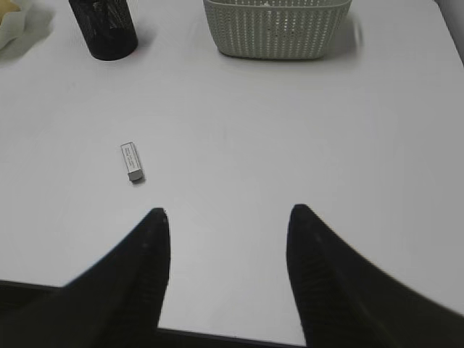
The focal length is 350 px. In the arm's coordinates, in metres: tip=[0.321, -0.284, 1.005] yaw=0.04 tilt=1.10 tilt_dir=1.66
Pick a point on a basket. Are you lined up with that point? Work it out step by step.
Basket: at (264, 29)
Going straight down, the gripper lands: below the picture
Offset right in the picture ≈ 0.038 m
Offset up in the picture ≈ 0.364 m
Picture right, in the arm's axes = (cos(yaw), sin(yaw)) = (cos(0.04), sin(0.04)) = (0.999, 0.040)
Picture up, in the arm's axes = (-sin(yaw), cos(yaw)) = (-0.040, 0.999)
Move = offset right × picture right + offset up × picture up = 0.038 × (0.999, 0.040) + 0.364 × (-0.040, 0.999) = (0.023, 0.365) m
Target = tip + move = (0.321, -0.284) + (0.023, 0.365) = (0.344, 0.081) m
Length of the move = √(0.023² + 0.365²) = 0.366 m
Lined up (within 0.02 m)? 0.366 ≥ 0.02, so no
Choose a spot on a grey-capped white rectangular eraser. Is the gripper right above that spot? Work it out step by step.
Grey-capped white rectangular eraser: at (129, 152)
Going straight down, the gripper lands: below the picture
Offset right in the picture ≈ -0.128 m
Offset up in the picture ≈ 0.203 m
Picture right, in the arm's axes = (cos(yaw), sin(yaw)) = (cos(0.04), sin(0.04)) = (0.999, 0.040)
Picture up, in the arm's axes = (-sin(yaw), cos(yaw)) = (-0.040, 0.999)
Move = offset right × picture right + offset up × picture up = -0.128 × (0.999, 0.040) + 0.203 × (-0.040, 0.999) = (-0.136, 0.198) m
Target = tip + move = (0.321, -0.284) + (-0.136, 0.198) = (0.185, -0.086) m
Length of the move = √((-0.136)² + 0.198²) = 0.240 m
Lined up (within 0.02 m)? 0.240 ≥ 0.02, so no
